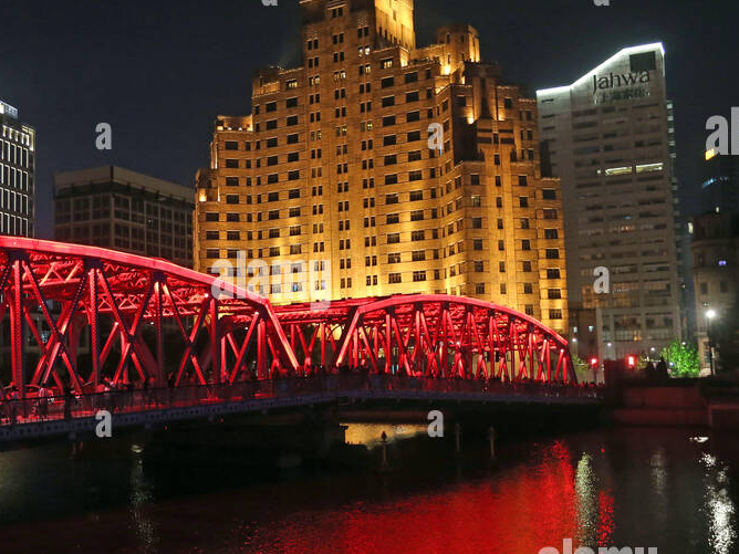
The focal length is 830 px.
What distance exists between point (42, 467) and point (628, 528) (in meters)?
35.1

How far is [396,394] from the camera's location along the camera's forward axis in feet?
159

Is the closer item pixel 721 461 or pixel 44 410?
pixel 44 410

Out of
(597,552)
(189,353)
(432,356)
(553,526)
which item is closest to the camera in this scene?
(597,552)

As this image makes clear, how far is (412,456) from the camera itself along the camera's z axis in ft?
185

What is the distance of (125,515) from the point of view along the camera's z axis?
110 ft

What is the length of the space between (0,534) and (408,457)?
31.4 m

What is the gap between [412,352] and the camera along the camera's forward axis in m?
69.6

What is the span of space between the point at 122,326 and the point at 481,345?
1847 inches

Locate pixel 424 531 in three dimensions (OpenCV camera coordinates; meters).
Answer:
(1.99, 9.51, 30.76)

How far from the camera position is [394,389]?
48707mm

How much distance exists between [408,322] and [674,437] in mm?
24298

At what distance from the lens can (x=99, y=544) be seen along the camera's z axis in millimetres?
27718

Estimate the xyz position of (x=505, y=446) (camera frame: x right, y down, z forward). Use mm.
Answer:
(10520, 13451, 66356)

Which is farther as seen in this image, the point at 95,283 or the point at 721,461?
the point at 721,461

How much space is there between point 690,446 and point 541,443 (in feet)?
36.6

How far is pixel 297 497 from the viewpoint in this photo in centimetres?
3858

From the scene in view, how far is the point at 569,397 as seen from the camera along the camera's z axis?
7185 cm

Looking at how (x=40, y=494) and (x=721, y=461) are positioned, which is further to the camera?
(x=721, y=461)

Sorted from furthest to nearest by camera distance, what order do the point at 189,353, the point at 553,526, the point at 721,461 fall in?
the point at 721,461 > the point at 189,353 > the point at 553,526

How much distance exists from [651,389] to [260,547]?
57282 mm

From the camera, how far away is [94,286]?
3372 centimetres

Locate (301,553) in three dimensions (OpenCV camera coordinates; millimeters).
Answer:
(-2254, 9131, 26707)
